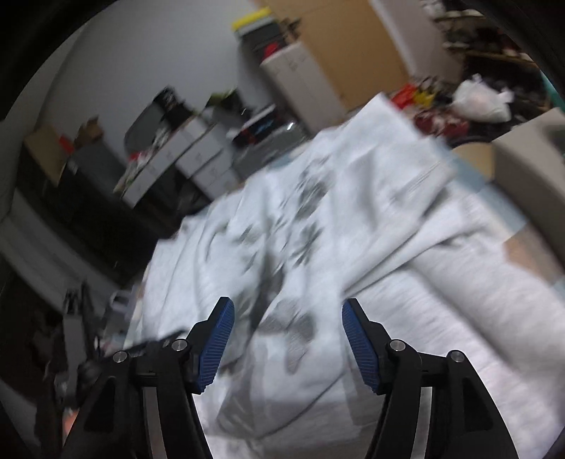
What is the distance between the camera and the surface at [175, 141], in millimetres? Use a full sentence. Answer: Measured from the camera, the surface at [175, 141] is 1171 millimetres away.
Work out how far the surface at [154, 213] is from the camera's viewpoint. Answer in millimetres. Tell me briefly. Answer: The surface at [154, 213] sits 1619 millimetres from the camera.
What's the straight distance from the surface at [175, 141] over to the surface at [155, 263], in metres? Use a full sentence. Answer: A string stretched from the surface at [175, 141] to the surface at [155, 263] would measure 1.156 metres.
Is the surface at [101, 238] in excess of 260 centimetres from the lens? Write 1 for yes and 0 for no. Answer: 0
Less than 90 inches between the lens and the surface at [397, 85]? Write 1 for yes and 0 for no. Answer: 1
